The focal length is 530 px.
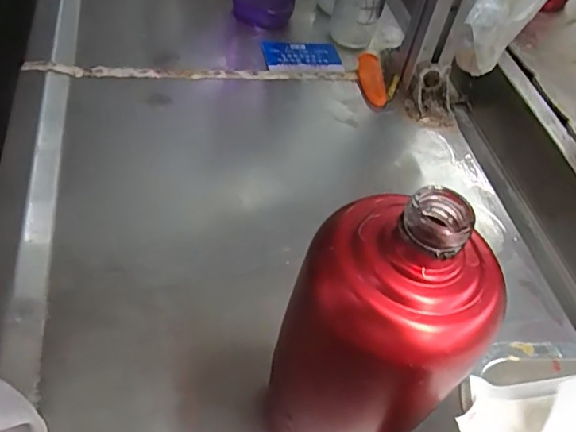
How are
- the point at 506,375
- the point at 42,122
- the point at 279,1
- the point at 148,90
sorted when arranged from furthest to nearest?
the point at 279,1
the point at 148,90
the point at 42,122
the point at 506,375

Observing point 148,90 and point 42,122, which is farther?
point 148,90

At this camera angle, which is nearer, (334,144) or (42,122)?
(42,122)

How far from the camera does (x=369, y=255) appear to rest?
0.673 feet

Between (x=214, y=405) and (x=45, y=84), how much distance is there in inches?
13.24

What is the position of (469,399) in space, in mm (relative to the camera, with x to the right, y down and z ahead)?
(94, 95, 276)

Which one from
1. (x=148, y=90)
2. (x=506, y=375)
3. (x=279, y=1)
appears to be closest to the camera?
(x=506, y=375)

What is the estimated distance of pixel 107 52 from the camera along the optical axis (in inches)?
23.51

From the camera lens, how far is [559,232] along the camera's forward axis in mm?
473

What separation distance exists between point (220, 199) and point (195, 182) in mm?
32

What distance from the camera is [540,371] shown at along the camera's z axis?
12.08 inches

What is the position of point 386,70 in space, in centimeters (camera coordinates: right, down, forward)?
(11.0, -16.3, 59.6)

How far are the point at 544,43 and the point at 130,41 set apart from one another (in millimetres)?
494

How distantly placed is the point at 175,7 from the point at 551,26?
47.3cm

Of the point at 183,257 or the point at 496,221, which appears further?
the point at 183,257

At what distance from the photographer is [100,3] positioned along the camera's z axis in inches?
23.83

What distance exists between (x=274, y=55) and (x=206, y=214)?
0.190 meters

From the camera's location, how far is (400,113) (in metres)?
0.552

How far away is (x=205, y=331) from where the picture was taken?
1.190ft

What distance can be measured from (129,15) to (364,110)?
300 millimetres

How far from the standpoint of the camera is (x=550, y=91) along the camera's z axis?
556mm

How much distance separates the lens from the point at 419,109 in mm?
554

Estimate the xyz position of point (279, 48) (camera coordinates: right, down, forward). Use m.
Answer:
(-0.010, -0.187, 0.595)
